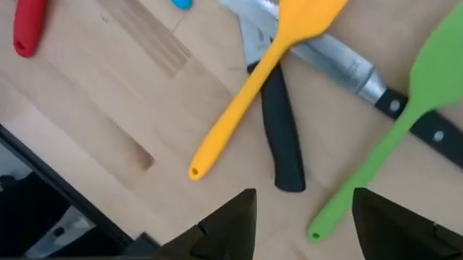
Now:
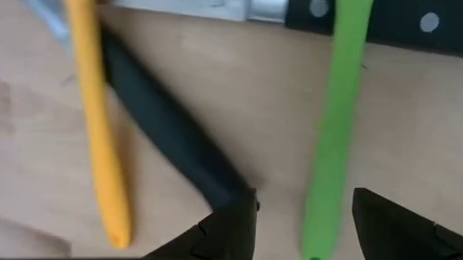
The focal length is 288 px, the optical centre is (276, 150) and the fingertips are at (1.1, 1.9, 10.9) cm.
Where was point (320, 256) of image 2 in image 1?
[320, 233]
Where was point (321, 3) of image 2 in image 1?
[397, 103]
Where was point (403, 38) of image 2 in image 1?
[424, 138]
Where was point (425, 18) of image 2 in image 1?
[438, 132]
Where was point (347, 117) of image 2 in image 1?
[381, 162]
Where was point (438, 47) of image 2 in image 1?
[438, 149]
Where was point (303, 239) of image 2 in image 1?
[313, 220]
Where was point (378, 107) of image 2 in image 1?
[395, 164]
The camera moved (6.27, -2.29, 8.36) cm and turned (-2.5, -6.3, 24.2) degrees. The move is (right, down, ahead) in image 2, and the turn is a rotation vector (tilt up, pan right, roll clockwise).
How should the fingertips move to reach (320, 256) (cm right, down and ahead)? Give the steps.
Same point in image 1: (320, 233)
Lens distortion: small
With the camera's turn undone = (320, 233) rotated by (2.5, 6.3, -24.2) degrees = (380, 190)
Disparity in y = 190 - 256 = -66 px
Pixels from centre = 190 - 150 = 40 px
Depth = (focal length * move down - pixels from centre * move ahead) / disparity = (288 * (-2.29) - 40 * 8.36) / (-66) = (-659.52 - 334.4) / (-66) = -993.92 / (-66) = 15.1 cm
Right of the camera = (x - centre x) * depth / focal length = (320 - 276) * 15.1 / 288 = 2.3 cm
Down from the camera = (y - centre y) * depth / focal length = (256 - 150) * 15.1 / 288 = 5.6 cm
From the fingertips = (right, down, depth) - fingertips = (2.3, 5.6, 15.1) - (1.1, 1.9, 10.9) = (1.2, 3.7, 4.2) cm
If I closed now, would that point be between the fingertips? no
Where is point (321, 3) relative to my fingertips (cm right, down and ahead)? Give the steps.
Same point in image 1: (397, 103)
Lens distortion: small
With the camera's turn undone = (397, 103) rotated by (2.5, 6.3, -24.2) degrees = (402, 32)
Disparity in x = 402 - 321 = 81 px
Pixels from centre = 402 - 276 = 126 px
Depth = (focal length * move right - pixels from centre * move ahead) / disparity = (288 * 6.27 - 126 * 8.36) / 81 = (1805.76 - 1053.36) / 81 = 752.4 / 81 = 9.3 cm
Right of the camera = (x - centre x) * depth / focal length = (321 - 276) * 9.3 / 288 = 1.5 cm
Down from the camera = (y - centre y) * depth / focal length = (3 - 150) * 9.3 / 288 = -4.7 cm
From the fingertips = (right, down, depth) - fingertips = (1.5, -4.7, 9.3) - (1.1, 1.9, 10.9) = (0.4, -6.6, -1.6) cm
If I closed now, would that point be between the fingertips? no
